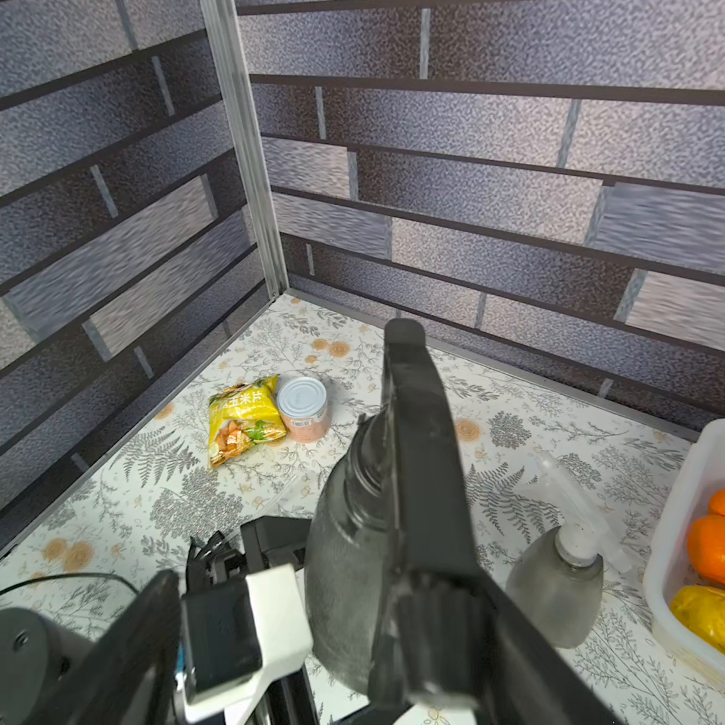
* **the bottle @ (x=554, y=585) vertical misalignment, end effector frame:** down 255 mm
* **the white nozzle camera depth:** 343 mm
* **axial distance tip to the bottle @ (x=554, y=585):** 190 mm
